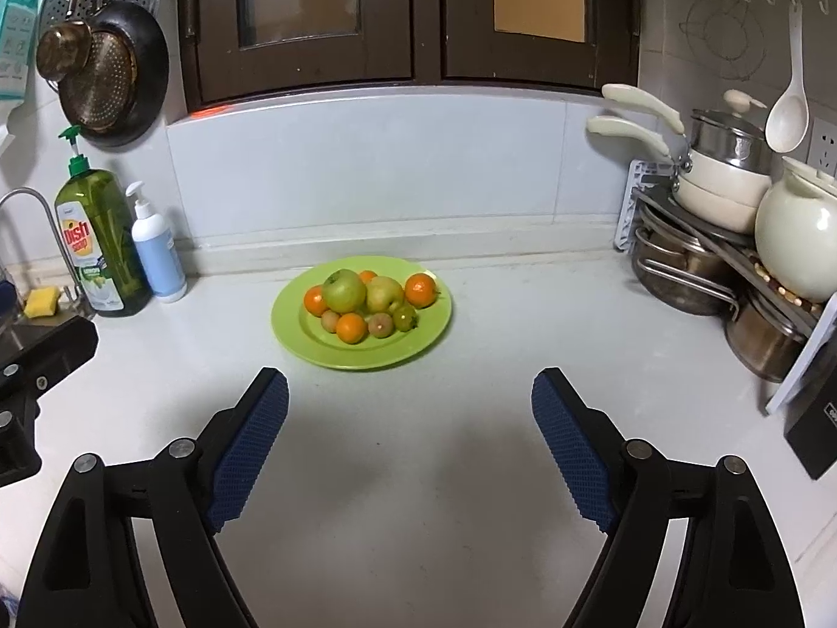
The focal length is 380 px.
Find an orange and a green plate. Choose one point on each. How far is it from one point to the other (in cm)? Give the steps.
Orange: at (352, 327), depth ~ 40.5 cm
Green plate: at (301, 333), depth ~ 42.3 cm
Gap across the image ~ 6.4 cm
Depth gap = 42.3 - 40.5 = 1.8 cm
Distance = sqrt(gap across the image**2 + depth gap**2) = sqrt(6.4**2 + 1.8**2) = 6.6 cm
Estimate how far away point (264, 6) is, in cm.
44.1
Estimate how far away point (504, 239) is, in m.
0.575
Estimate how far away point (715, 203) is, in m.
0.368
